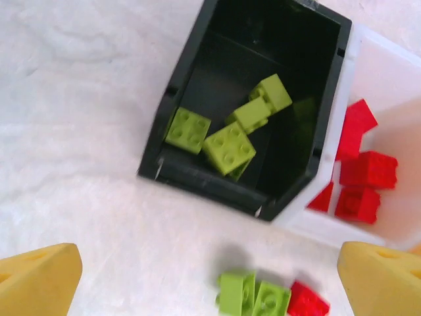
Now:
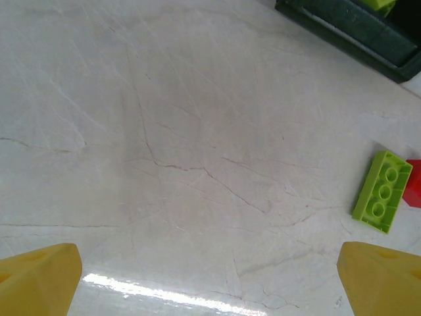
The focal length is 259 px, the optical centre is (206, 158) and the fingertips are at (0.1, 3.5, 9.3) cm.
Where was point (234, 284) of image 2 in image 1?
out of view
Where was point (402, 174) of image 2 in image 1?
[283, 302]
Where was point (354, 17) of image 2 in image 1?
[204, 180]
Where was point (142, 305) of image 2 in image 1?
out of view
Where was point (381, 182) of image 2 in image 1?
[262, 311]
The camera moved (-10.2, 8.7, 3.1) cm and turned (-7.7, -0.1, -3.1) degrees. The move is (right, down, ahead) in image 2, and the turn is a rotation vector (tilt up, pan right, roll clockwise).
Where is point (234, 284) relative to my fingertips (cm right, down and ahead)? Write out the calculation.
In image 1: out of view, so can't triangulate
Depth by eye ≈ 19.5 cm
Right of the camera = (x - centre x) × depth / focal length = (234 - 206) × 19.5 / 259 = 2.1 cm
Down from the camera = (y - centre y) × depth / focal length = (284 - 158) × 19.5 / 259 = 9.5 cm
Offset = (right, down, depth) - fingertips = (2.1, 9.5, 19.5) - (0.1, 3.5, 9.3) = (2.0, 6.0, 10.2) cm
Is that point where the fingertips would close? no
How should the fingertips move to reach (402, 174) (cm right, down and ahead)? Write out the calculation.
In image 1: (283, 302)
Lens distortion: small
Without the rotation = (283, 302) rotated by (7.7, 0.1, 3.1) degrees = (272, 263)
Shift in x = 272 - 402 = -130 px
Pixels from centre = 272 - 206 = 66 px
Depth = (focal length × move right - pixels from centre × move ahead) / shift = (259 × (-10.2) - 66 × 3.1) / (-130) = (-2641.8 - 204.6) / (-130) = -2846.4 / (-130) = 21.9 cm
Right of the camera ≈ 16.8 cm
Down from the camera ≈ 1.3 cm
Offset = (right, down, depth) - fingertips = (16.8, 1.3, 21.9) - (0.1, 3.5, 9.3) = (16.7, -2.2, 12.6) cm
Is that point where the fingertips would close? no
